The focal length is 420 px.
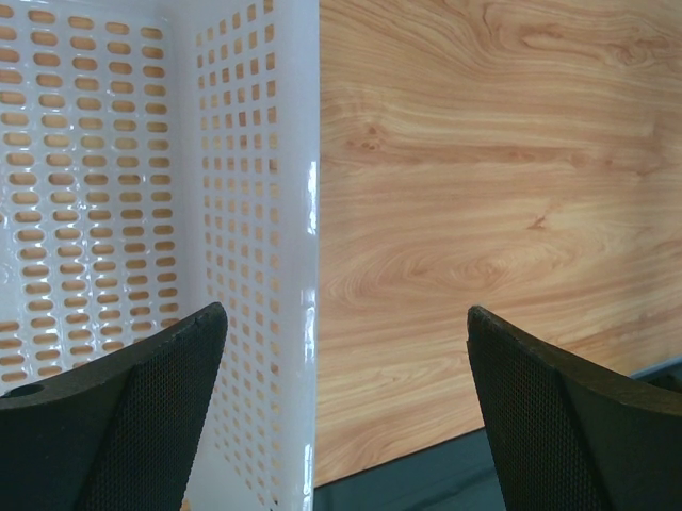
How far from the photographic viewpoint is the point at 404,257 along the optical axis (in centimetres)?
32.8

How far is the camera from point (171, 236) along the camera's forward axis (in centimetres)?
24.7

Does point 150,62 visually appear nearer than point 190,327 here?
No

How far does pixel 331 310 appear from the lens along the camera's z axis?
30.9cm

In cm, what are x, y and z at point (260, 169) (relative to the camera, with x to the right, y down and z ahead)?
(-3.8, -3.9, 18.2)

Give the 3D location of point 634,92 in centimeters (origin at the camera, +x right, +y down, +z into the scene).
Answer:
(28.6, -16.6, 41.0)

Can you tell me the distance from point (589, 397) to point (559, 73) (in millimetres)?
370

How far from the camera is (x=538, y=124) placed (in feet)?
1.19

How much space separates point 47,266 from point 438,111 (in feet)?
0.89

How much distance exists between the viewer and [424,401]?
37.1 cm

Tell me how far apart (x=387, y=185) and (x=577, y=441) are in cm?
24.7

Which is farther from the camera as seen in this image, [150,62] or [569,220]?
[569,220]

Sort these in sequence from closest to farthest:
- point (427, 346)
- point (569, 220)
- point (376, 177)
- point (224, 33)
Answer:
point (224, 33), point (376, 177), point (427, 346), point (569, 220)

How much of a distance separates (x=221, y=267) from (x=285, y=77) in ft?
0.36

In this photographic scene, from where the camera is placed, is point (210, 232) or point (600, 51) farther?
point (600, 51)

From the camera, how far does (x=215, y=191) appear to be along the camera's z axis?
8.68 inches

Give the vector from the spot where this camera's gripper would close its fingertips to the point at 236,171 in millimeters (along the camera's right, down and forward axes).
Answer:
(-53, -62, 51)

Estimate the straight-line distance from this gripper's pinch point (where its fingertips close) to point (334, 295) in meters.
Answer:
0.16

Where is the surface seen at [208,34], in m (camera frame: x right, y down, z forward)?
(-0.070, -0.113, 0.207)

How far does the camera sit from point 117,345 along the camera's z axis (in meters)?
0.24

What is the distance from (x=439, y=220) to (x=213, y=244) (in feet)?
0.60

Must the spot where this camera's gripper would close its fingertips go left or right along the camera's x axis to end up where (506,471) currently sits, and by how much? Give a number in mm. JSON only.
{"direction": "right", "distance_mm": 43}

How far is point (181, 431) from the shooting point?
0.11 m

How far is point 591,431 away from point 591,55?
1.348 ft

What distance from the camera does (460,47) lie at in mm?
310

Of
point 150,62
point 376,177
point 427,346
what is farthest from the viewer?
point 427,346

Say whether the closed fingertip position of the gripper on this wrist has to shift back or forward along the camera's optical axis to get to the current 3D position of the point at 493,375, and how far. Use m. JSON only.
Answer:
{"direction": "back", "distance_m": 0.029}
